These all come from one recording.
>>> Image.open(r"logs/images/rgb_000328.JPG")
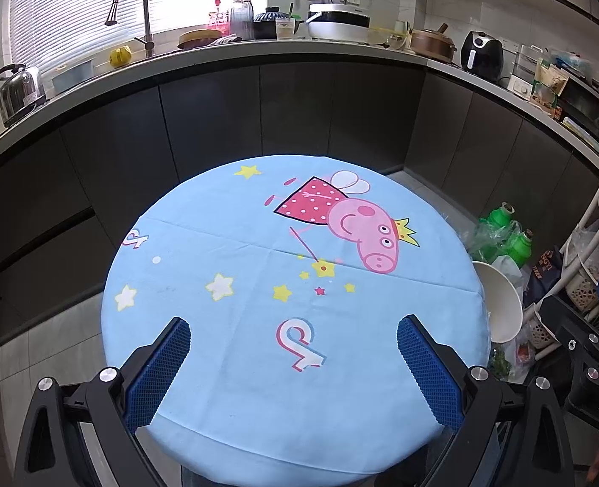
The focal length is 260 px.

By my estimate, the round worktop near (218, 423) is 20 cm from the camera.
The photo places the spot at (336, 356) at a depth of 26 cm.
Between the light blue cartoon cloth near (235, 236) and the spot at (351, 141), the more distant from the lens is the spot at (351, 141).
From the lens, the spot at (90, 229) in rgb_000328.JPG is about 72 cm away.
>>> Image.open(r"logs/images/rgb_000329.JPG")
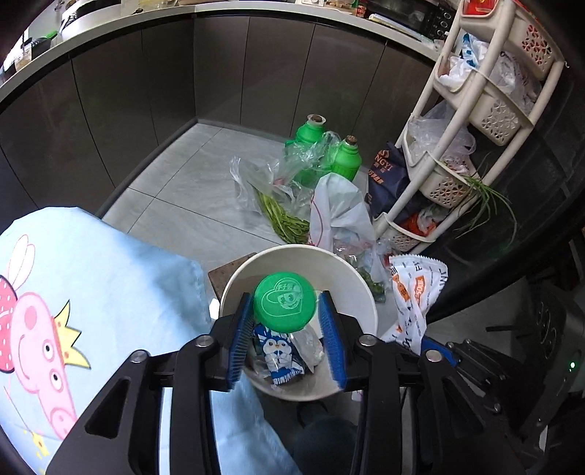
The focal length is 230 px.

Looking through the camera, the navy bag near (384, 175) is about 73 cm away.
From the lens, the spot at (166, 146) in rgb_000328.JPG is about 73 cm away.
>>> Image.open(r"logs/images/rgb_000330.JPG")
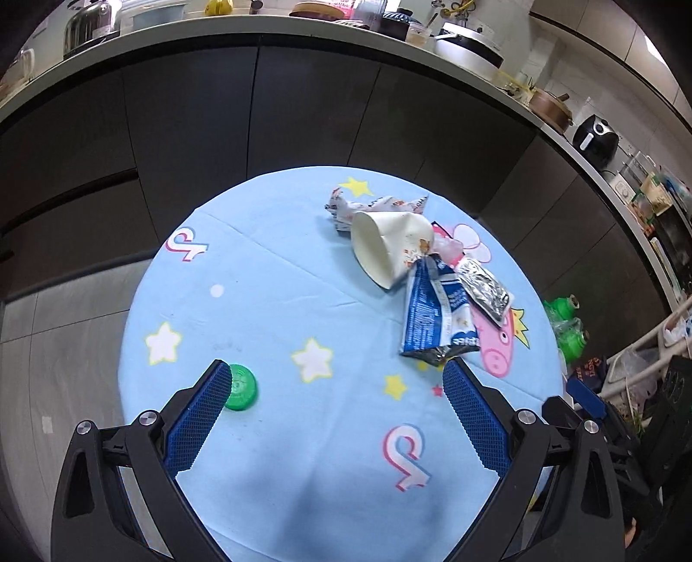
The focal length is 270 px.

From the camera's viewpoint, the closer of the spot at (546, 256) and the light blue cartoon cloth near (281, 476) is the light blue cartoon cloth near (281, 476).
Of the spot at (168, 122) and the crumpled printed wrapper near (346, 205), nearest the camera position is the crumpled printed wrapper near (346, 205).
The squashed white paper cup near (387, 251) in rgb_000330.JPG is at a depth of 25 cm.
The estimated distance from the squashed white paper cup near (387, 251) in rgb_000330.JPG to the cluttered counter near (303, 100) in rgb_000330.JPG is 59 cm.
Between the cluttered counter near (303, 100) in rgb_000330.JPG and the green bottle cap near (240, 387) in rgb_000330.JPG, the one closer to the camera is the green bottle cap.
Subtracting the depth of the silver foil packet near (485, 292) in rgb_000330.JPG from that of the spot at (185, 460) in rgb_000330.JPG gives -25 cm.
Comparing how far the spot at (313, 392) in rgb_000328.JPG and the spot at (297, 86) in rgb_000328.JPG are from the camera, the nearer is the spot at (313, 392) in rgb_000328.JPG.
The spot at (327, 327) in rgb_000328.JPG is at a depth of 28 cm.
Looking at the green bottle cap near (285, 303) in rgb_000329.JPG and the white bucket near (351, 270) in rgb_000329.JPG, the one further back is the white bucket.
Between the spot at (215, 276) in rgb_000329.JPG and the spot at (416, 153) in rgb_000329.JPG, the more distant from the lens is the spot at (416, 153) in rgb_000329.JPG.
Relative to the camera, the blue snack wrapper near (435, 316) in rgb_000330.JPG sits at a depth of 25 cm.
